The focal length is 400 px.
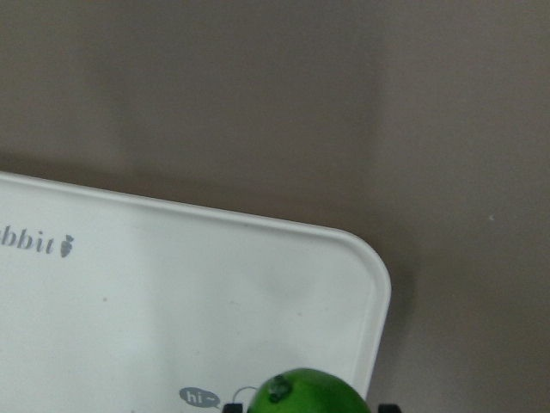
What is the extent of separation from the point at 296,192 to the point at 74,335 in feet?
0.59

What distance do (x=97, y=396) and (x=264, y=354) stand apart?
0.13m

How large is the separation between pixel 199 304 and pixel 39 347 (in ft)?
0.41

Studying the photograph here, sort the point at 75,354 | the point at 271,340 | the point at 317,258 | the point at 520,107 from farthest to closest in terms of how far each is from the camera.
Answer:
the point at 75,354 > the point at 271,340 > the point at 317,258 > the point at 520,107

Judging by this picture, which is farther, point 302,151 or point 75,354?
point 75,354

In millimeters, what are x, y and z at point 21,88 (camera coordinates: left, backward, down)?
(143, -222, -66)

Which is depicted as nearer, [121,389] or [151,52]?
[151,52]

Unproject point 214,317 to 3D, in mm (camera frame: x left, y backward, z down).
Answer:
(38, -244, 68)

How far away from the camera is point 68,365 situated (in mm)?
272

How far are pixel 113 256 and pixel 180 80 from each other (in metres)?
0.11

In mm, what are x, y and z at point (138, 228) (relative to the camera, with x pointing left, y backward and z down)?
(81, -234, 14)

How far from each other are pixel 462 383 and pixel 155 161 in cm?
22.1

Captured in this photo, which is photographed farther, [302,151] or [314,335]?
[314,335]

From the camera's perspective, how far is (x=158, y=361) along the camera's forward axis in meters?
0.26

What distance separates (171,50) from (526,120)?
0.18 m

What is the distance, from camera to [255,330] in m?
0.24

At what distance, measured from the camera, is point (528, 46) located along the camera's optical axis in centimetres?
17.7

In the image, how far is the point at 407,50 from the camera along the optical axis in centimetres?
18.5

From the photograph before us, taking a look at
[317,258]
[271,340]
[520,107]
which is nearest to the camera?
[520,107]

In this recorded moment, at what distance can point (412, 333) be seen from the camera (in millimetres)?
231

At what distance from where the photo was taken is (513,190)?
197 millimetres

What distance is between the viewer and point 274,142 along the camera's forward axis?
0.21 meters

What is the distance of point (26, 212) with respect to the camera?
0.24 m
